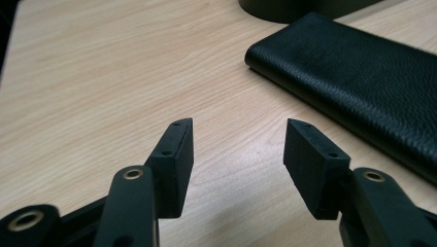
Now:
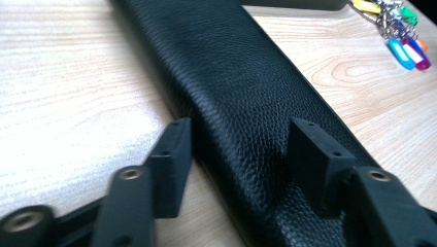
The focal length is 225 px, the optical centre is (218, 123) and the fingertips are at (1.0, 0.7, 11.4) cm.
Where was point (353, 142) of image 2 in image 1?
out of view
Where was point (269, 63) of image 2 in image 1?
[388, 54]
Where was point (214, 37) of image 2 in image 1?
[335, 54]
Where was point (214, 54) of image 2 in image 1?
[343, 66]
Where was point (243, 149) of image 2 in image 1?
[411, 122]
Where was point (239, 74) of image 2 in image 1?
[370, 72]
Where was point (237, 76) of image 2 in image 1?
[370, 74]
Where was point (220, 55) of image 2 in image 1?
[348, 65]
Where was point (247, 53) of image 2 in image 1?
[365, 54]
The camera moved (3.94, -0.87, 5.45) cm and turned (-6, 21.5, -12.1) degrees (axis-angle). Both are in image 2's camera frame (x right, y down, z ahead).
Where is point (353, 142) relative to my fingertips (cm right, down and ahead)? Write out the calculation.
Same point in image 1: out of view, so can't triangulate
Depth: about 11.4 cm
Right of the camera = (x - centre x) * depth / focal length = (353 - 218) * 11.4 / 225 = 6.8 cm
Down from the camera = (y - centre y) * depth / focal length = (142 - 123) * 11.4 / 225 = 1.0 cm
Offset = (right, down, depth) - fingertips = (6.8, 1.0, 11.4) - (1.0, 0.7, 11.4) = (5.8, 0.3, 0.0) cm
Between the fingers? no
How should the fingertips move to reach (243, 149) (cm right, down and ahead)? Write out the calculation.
Same point in image 1: (411, 122)
Lens distortion: small
Corrected for the turn = (411, 122) rotated by (6, -21.5, 12.1) degrees = (295, 126)
Shift in x = 295 - 243 = 52 px
Pixels from centre = 295 - 218 = 77 px
Depth = (focal length * move right - pixels from centre * move ahead) / shift = (225 * 3.94 - 77 * 5.45) / 52 = (886.5 - 419.65) / 52 = 466.85 / 52 = 9.0 cm
Right of the camera = (x - centre x) * depth / focal length = (243 - 218) * 9.0 / 225 = 1.0 cm
Down from the camera = (y - centre y) * depth / focal length = (149 - 123) * 9.0 / 225 = 1.0 cm
Offset = (right, down, depth) - fingertips = (1.0, 1.0, 9.0) - (1.0, 0.7, 11.4) = (0.0, 0.3, -2.4) cm
Between the fingers? yes
